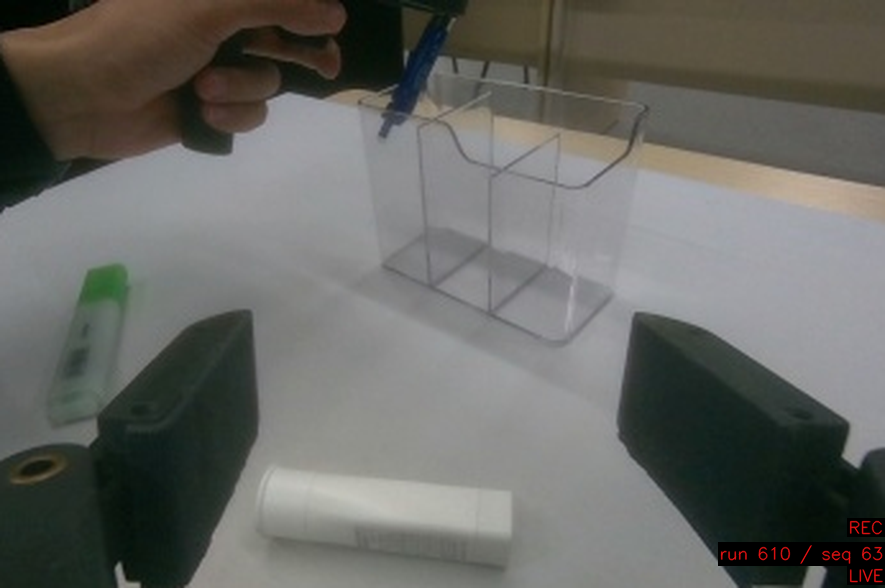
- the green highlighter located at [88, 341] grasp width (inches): 1.0
